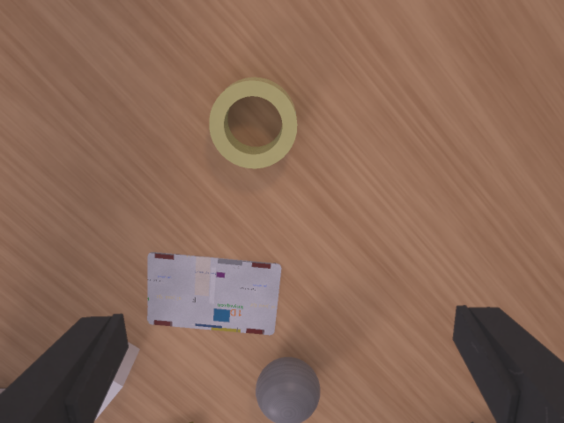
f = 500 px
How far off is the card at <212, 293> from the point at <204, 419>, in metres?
~0.107 m
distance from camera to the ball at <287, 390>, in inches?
Close to 12.3 in.
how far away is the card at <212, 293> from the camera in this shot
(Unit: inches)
Maybe 13.0 in.
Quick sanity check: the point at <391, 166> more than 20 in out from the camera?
no
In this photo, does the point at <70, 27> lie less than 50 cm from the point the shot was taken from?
yes
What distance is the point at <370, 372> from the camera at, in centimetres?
35.2 cm.
